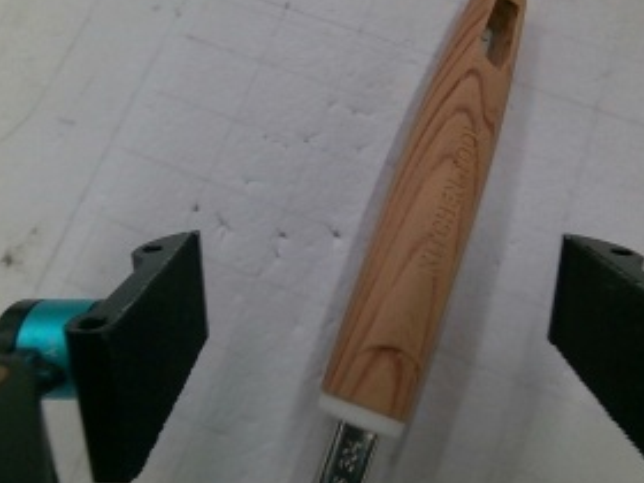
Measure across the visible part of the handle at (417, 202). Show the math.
Real size ~ 2.1 cm
Edges: (387, 193), (473, 220)
Apparent size = sqrt((473 - 387)**2 + (220 - 193)**2) = 90 px
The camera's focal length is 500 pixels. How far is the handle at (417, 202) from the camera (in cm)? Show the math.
Depth = focal length * real size / apparent size = 500 * 2.1 / 90 = 11.7 cm
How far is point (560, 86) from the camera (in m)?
0.142
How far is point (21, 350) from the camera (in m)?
0.076
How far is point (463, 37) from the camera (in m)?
0.129
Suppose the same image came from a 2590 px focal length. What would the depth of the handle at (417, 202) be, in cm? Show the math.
Depth = focal length * real size / apparent size = 2590 * 2.1 / 90 = 60.4 cm
